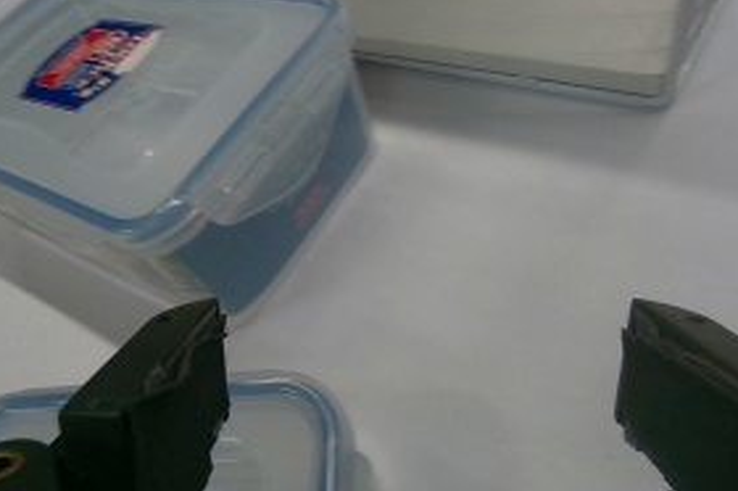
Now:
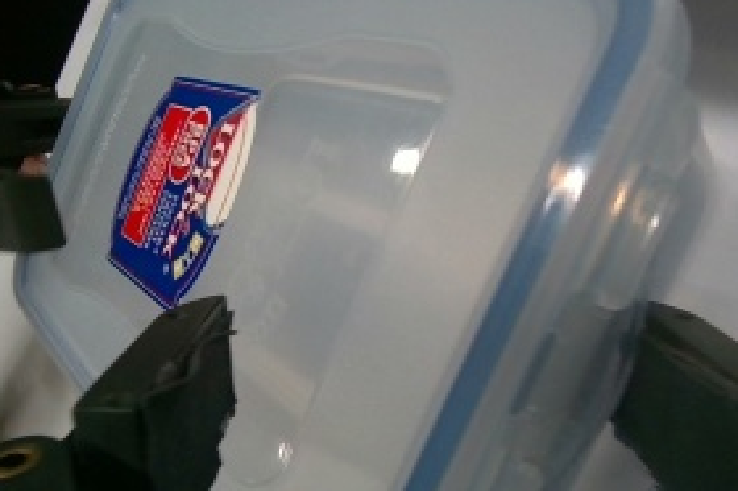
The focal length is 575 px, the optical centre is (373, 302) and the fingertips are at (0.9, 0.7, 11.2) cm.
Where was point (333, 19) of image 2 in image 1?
[208, 8]
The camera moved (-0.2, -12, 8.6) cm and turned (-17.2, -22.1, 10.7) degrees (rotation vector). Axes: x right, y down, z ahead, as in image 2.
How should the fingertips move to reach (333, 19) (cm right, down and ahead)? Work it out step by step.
Same point in image 1: (208, 8)
Lens distortion: small
Without the rotation = (208, 8) rotated by (17.2, 22.1, -10.7) degrees = (346, -206)
Disparity in y = -206 - 19 = -225 px
Pixels from centre = -206 - 302 = -508 px
Depth = (focal length · move down - pixels from centre · move ahead) / disparity = (575 · (-12) - (-508) · 8.6) / (-225) = (-6900 - (-4368.8)) / (-225) = -2531.2 / (-225) = 11.2 cm
Right of the camera = (x - centre x) · depth / focal length = (333 - 373) · 11.2 / 575 = -0.8 cm
Down from the camera = (y - centre y) · depth / focal length = (19 - 302) · 11.2 / 575 = -5.5 cm
Offset = (right, down, depth) - fingertips = (-0.8, -5.5, 11.2) - (0.9, 0.7, 11.2) = (-1.7, -6.2, 0.0) cm
If I closed now, would that point be between the fingertips? no
